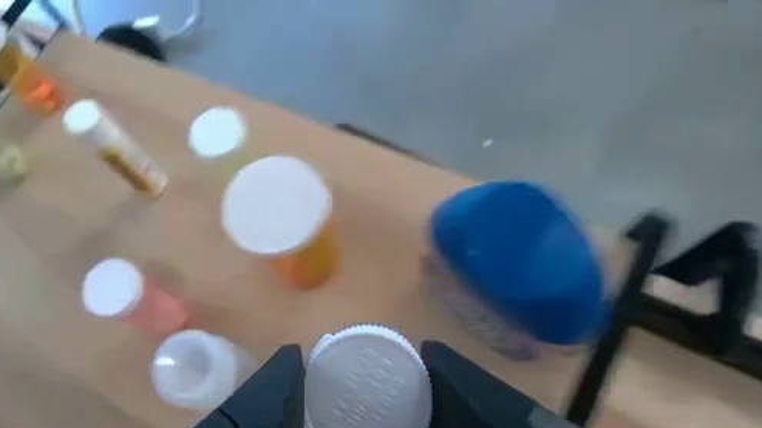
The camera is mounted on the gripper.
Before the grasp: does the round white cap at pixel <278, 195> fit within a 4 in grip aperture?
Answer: yes
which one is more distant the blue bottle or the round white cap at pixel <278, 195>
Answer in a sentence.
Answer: Ranking the blue bottle and the round white cap at pixel <278, 195> by depth, the farther comes out as the round white cap.
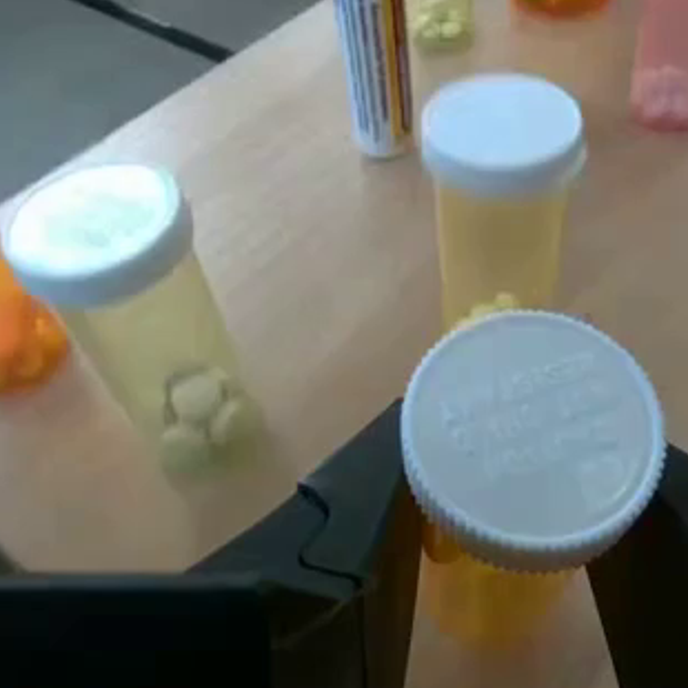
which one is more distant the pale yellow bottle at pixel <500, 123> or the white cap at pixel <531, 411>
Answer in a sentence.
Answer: Ranking the pale yellow bottle at pixel <500, 123> and the white cap at pixel <531, 411> by depth, the farther comes out as the pale yellow bottle.
